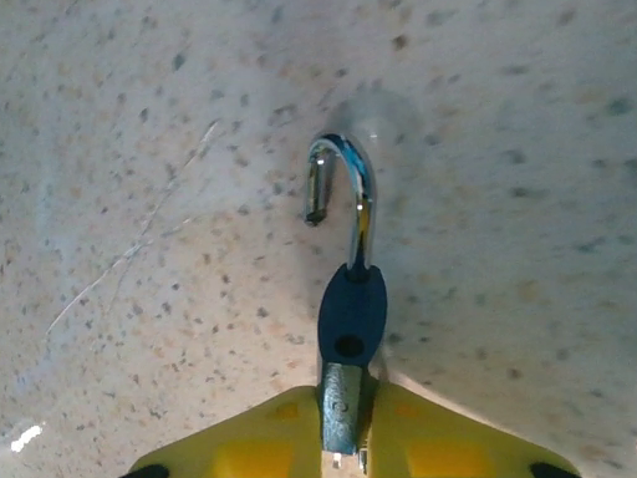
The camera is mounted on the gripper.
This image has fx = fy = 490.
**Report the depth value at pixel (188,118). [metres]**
0.115 metres

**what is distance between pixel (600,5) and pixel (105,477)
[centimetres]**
22.2 centimetres

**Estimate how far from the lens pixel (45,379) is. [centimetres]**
20.2 centimetres

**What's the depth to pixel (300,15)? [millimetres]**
91 millimetres

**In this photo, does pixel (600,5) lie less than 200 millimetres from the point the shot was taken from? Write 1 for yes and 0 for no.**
1

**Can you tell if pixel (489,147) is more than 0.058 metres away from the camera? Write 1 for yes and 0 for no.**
1

